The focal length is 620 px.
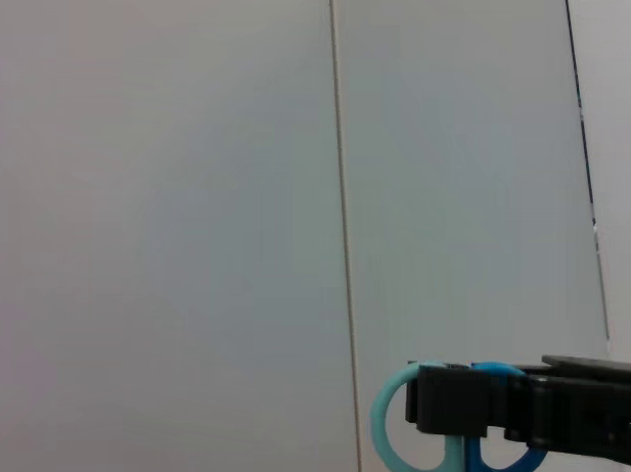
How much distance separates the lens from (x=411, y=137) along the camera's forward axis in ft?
1.817

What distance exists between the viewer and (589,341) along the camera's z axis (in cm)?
70.3

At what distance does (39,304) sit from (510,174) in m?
0.479

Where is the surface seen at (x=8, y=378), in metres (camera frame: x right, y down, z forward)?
(-0.157, 0.073, 0.321)

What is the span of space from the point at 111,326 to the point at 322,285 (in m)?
0.161

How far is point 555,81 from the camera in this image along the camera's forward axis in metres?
0.736

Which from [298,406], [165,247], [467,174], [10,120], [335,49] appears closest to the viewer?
[10,120]

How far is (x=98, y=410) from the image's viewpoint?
34.6 cm

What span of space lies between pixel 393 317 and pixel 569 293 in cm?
28.4

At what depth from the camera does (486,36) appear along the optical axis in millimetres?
655

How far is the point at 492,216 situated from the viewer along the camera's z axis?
616mm

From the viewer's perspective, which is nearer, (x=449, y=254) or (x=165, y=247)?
(x=165, y=247)

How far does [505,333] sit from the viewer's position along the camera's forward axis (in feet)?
1.978

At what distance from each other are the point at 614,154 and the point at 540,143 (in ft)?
0.369

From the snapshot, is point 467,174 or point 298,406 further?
point 467,174

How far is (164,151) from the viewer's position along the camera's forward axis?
1.299ft

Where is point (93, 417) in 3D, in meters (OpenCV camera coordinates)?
(-0.122, 0.100, 0.344)

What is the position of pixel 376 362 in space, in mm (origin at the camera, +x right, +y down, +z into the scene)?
(48, 99, 486)

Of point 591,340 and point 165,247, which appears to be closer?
point 165,247

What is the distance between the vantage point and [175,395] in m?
0.375

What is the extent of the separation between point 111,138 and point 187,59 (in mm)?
82

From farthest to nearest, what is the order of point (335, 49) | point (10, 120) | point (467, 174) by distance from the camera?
point (467, 174)
point (335, 49)
point (10, 120)

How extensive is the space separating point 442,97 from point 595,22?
0.995ft
